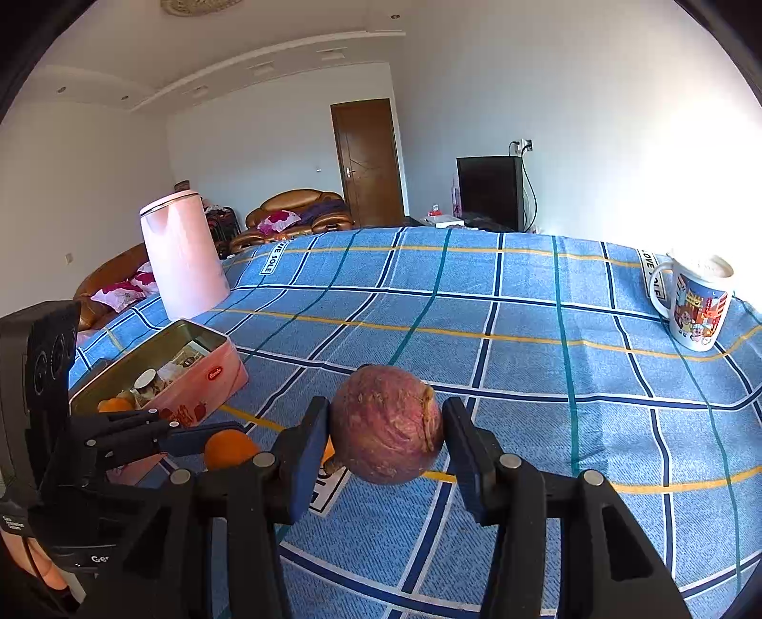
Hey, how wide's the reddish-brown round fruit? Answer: 4.3 cm
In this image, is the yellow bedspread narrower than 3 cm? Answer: yellow bedspread not visible
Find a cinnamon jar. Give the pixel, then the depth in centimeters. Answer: no cinnamon jar in this image
